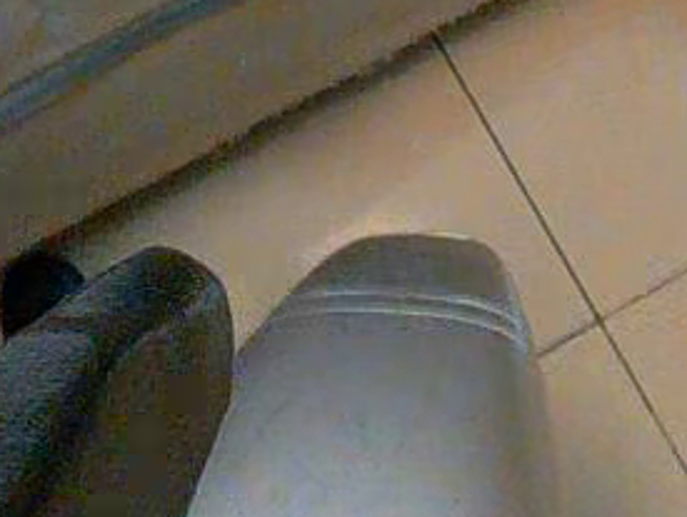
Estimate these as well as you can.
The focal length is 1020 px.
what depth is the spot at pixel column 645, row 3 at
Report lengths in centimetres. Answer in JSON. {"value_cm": 70.2}
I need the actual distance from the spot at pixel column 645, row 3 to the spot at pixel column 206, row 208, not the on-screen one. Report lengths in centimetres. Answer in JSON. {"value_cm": 34.3}
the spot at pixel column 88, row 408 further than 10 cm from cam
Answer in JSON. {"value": false}
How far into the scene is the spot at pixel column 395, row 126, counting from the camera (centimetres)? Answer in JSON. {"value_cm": 70.5}
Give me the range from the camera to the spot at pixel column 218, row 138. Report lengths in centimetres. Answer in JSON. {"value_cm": 67.2}
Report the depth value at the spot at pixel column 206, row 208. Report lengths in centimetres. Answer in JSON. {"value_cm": 70.7}
